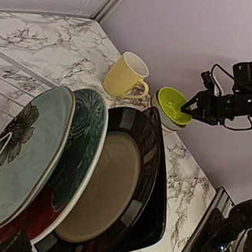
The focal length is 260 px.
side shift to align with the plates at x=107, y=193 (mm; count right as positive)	-33
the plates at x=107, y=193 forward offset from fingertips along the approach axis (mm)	158
